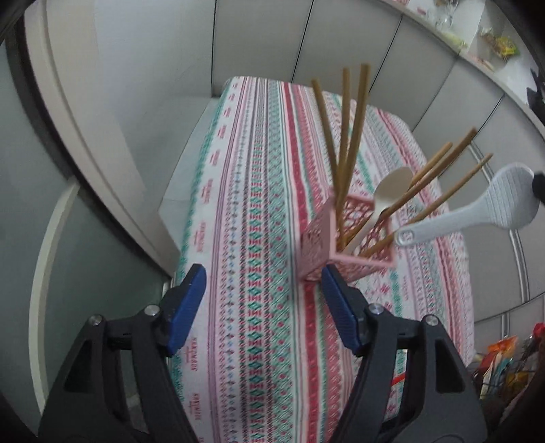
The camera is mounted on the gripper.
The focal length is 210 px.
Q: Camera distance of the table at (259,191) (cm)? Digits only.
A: 30.1
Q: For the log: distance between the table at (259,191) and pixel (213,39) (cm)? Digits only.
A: 84.0
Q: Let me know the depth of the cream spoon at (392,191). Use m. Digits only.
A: 0.175
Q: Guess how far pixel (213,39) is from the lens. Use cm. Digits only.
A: 65.0
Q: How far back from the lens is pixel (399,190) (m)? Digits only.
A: 0.171
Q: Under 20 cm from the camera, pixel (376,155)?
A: No
